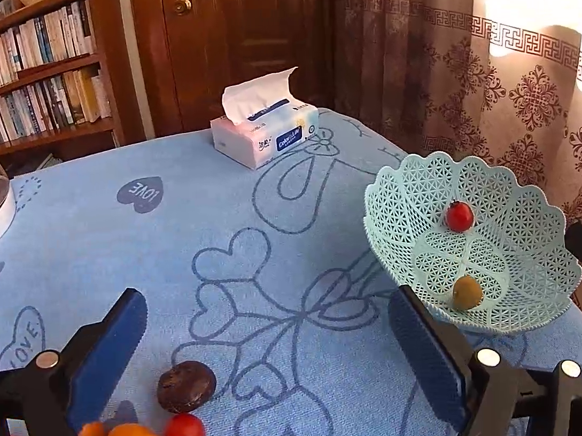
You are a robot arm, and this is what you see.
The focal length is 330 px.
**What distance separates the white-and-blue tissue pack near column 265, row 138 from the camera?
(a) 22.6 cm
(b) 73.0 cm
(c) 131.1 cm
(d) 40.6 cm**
d

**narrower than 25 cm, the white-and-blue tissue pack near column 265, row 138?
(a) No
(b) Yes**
b

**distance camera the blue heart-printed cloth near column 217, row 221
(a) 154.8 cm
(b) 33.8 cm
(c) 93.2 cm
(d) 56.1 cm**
b

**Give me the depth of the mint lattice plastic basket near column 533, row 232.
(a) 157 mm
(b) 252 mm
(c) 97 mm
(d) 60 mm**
b

